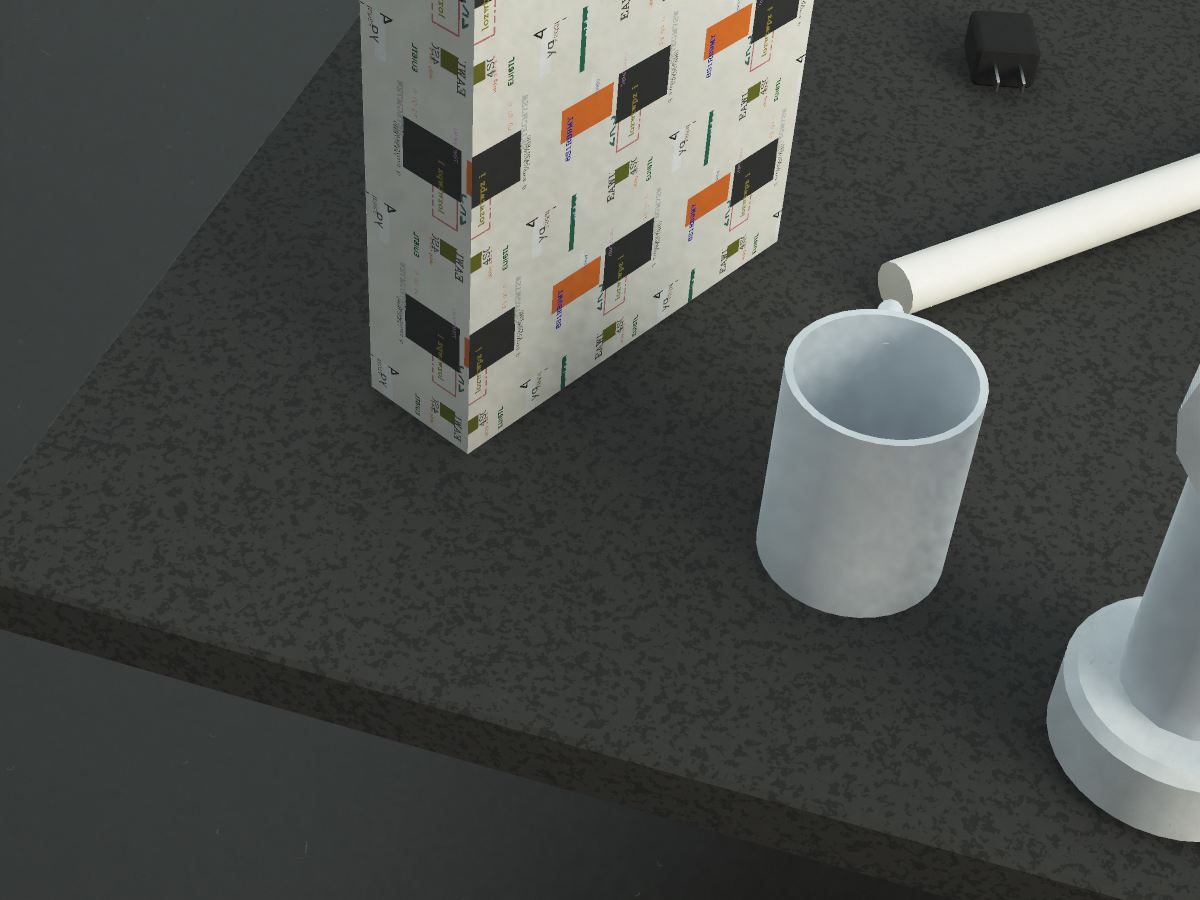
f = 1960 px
Query: How far into the scene is the charger at x=1002, y=49, counting from the camera?
A) 199 cm
B) 407 cm
C) 48 cm
D) 98 cm
Result: D
Query: Depth of the mug at x=860, y=490 from the viewer?
A) 68 cm
B) 34 cm
Result: A
Query: Give me the depth of the surface at x=1108, y=677.
A) 47 cm
B) 33 cm
C) 23 cm
D) 67 cm
Result: D
Query: I'd like to know the distance between the surface at x=763, y=430 and the mug at x=860, y=490.
A) 6 cm
B) 12 cm
C) 3 cm
Result: B
Query: Not the pixel distance, the real one: how far is the surface at x=808, y=535 from the charger at x=1002, y=49?
A) 20 cm
B) 69 cm
C) 127 cm
D) 37 cm
Result: D
